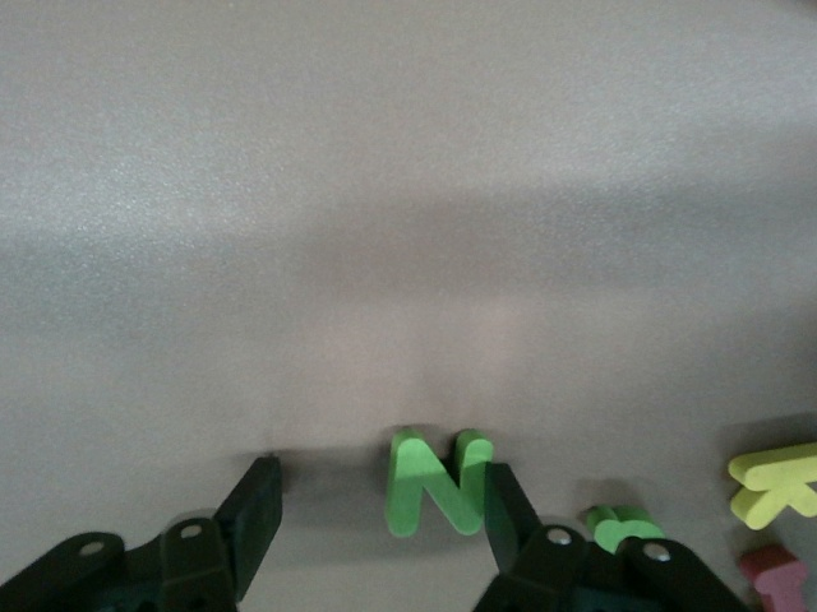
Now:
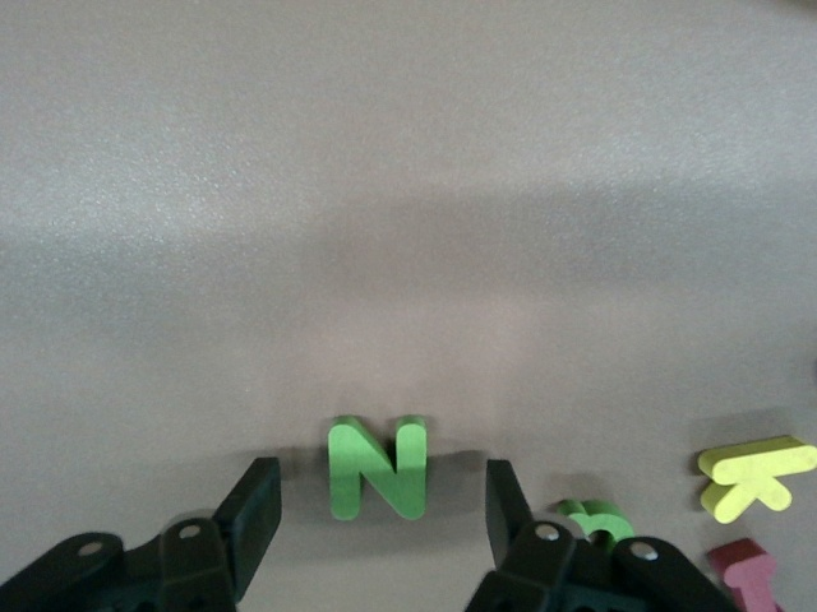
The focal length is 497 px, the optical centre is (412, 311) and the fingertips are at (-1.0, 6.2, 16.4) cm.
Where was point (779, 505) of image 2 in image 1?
[810, 511]
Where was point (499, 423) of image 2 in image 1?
[521, 427]
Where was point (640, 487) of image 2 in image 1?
[670, 493]
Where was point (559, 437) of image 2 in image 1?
[588, 443]
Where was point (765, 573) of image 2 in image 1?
[796, 579]
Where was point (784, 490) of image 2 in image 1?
[815, 496]
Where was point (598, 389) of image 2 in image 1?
[626, 394]
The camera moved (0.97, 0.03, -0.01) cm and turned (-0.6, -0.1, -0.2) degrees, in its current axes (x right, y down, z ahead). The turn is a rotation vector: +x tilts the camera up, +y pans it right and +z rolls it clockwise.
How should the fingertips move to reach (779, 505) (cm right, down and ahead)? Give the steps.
Same point in image 1: (810, 511)
Lens distortion: small
Without the rotation = (810, 511) rotated by (0.6, 0.1, 0.2) degrees = (809, 507)
Shift in x = 809 − 779 = 30 px
Pixels from centre = 809 − 412 = 397 px
Depth = (focal length × move right − pixels from centre × move ahead) / shift = (497 × 0.97 − 397 × (-0.01)) / 30 = (482.09 − (-3.97)) / 30 = 486.06 / 30 = 16.2 cm
Right of the camera ≈ 12.1 cm
Down from the camera ≈ 6.4 cm
From the fingertips = (right, down, depth) − fingertips = (12.1, 6.4, 16.2) − (-1.0, 6.2, 16.4) = (13.1, 0.2, -0.2) cm
Between the fingers? no
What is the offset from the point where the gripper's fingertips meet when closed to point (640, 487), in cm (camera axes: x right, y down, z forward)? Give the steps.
Same point in image 1: (670, 493)
Lens distortion: small
Without the rotation = (670, 493) rotated by (0.6, 0.1, 0.2) degrees = (669, 488)
Shift in x = 669 − 640 = 29 px
Pixels from centre = 669 − 412 = 257 px
Depth = (focal length × move right − pixels from centre × move ahead) / shift = (497 × 0.97 − 257 × (-0.01)) / 29 = (482.09 − (-2.57)) / 29 = 484.66 / 29 = 16.7 cm
Right of the camera = (x − centre x) × depth / focal length = (640 − 412) × 16.7 / 497 = 7.7 cm
Down from the camera = (y − centre y) × depth / focal length = (487 − 311) × 16.7 / 497 = 5.9 cm
From the fingertips = (right, down, depth) − fingertips = (7.7, 5.9, 16.7) − (-1.0, 6.2, 16.4) = (8.7, -0.3, 0.3) cm
Between the fingers? no
